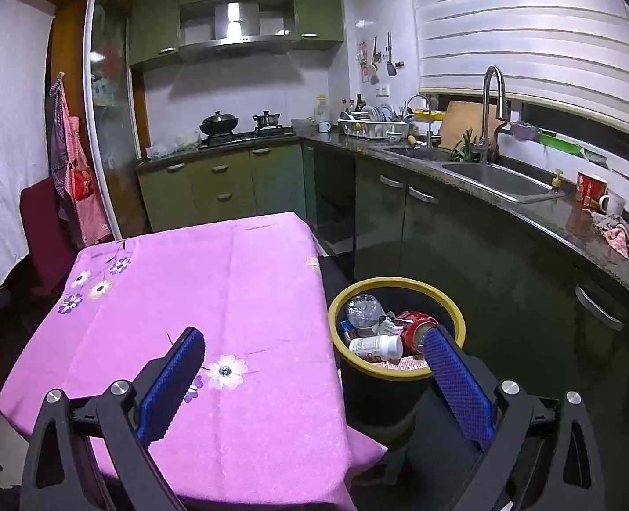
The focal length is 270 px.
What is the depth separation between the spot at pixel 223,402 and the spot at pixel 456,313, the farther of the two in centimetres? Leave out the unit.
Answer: 16.0
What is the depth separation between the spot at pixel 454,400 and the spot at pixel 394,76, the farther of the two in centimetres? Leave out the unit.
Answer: 143.3
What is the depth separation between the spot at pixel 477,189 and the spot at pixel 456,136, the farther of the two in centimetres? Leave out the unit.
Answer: 48.6
